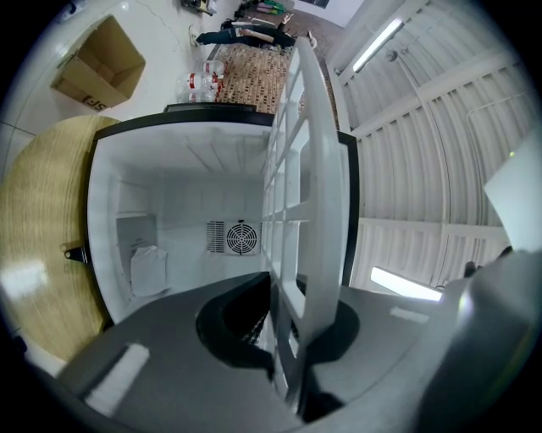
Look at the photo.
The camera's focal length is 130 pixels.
how wide the fan grille at x=241, y=238 is, in metres? Digits only.
Answer: 0.078
What's the depth of the fan grille at x=241, y=238 in this frame, in metres? Digits only.
Answer: 0.323
